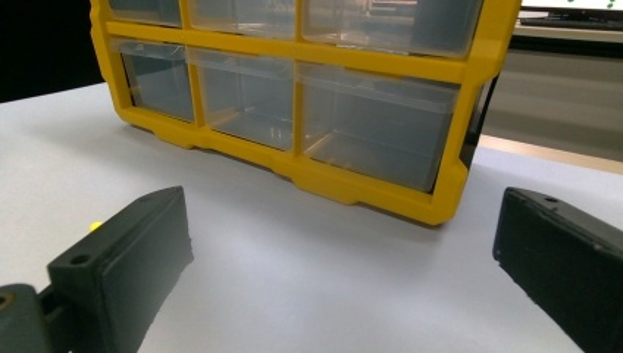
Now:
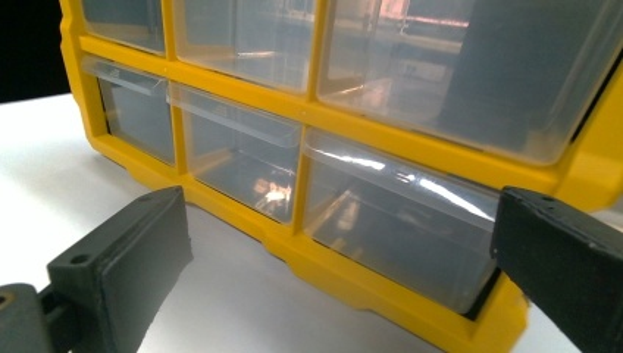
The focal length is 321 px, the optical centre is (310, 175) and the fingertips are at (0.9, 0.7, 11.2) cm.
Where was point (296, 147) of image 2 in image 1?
[290, 79]
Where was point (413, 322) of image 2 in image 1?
[390, 202]
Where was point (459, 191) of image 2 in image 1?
[411, 88]
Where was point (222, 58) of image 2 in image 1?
[226, 25]
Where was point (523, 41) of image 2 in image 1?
out of view
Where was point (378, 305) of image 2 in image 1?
[365, 195]
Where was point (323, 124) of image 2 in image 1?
[309, 57]
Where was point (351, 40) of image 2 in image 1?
[326, 3]
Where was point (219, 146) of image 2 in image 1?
[229, 105]
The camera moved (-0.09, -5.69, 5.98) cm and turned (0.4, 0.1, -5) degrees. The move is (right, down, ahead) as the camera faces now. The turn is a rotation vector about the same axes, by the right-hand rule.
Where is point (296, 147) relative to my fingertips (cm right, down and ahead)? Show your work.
Same point in image 1: (290, 79)
Lens distortion: small
Without the rotation = (290, 79) rotated by (-0.4, -0.1, 5) degrees = (298, 80)
Disparity in y = 80 - 147 = -67 px
Pixels from centre = 80 - 175 = -95 px
Depth = (focal length * move down - pixels from centre * move ahead) / disparity = (321 * (-5.69) - (-95) * 5.98) / (-67) = (-1826.49 - (-568.1)) / (-67) = -1258.39 / (-67) = 18.8 cm
Right of the camera = (x - centre x) * depth / focal length = (296 - 310) * 18.8 / 321 = -0.8 cm
Down from the camera = (y - centre y) * depth / focal length = (147 - 175) * 18.8 / 321 = -1.6 cm
From the fingertips = (right, down, depth) - fingertips = (-0.8, -1.6, 18.8) - (0.9, 0.7, 11.2) = (-1.7, -2.3, 7.6) cm
Would closing now pinch that exact spot? no
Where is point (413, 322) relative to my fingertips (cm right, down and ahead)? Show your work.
Same point in image 1: (390, 202)
Lens distortion: small
Without the rotation = (390, 202) rotated by (-0.4, -0.1, 5) degrees = (387, 211)
Disparity in y = 211 - 322 = -111 px
Pixels from centre = 211 - 175 = 36 px
Depth = (focal length * move down - pixels from centre * move ahead) / disparity = (321 * (-5.69) - 36 * 5.98) / (-111) = (-1826.49 - 215.28) / (-111) = -2041.77 / (-111) = 18.4 cm
Right of the camera = (x - centre x) * depth / focal length = (413 - 310) * 18.4 / 321 = 5.9 cm
Down from the camera = (y - centre y) * depth / focal length = (322 - 175) * 18.4 / 321 = 8.4 cm
From the fingertips = (right, down, depth) - fingertips = (5.9, 8.4, 18.4) - (0.9, 0.7, 11.2) = (5.0, 7.7, 7.2) cm
Would closing now pinch that exact spot? no
